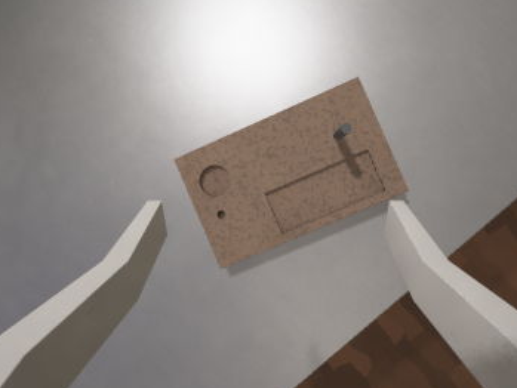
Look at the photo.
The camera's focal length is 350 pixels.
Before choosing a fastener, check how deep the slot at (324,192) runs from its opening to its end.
6 mm
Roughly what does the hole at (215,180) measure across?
32 mm
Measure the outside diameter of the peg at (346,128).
9 mm
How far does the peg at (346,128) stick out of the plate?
67 mm
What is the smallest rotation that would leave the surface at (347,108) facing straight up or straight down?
0 deg
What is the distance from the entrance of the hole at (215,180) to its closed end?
8 mm
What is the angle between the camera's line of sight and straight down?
8 deg
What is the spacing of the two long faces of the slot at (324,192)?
44 mm
